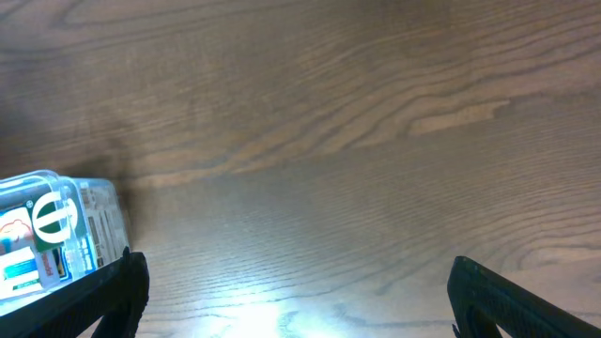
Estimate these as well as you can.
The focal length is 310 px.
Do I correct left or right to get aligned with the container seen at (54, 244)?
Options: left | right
left
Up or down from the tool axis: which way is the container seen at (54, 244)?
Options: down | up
down
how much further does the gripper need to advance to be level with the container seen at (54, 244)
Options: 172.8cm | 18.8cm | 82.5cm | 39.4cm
18.8cm
